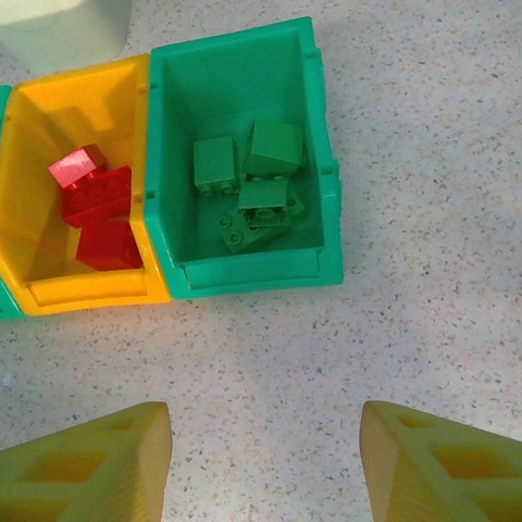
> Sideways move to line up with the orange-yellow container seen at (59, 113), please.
Left: 17.1 cm.
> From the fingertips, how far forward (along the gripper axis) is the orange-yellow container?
Around 30.8 cm.
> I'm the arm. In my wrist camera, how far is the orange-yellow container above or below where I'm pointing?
Up: 2.9 cm.
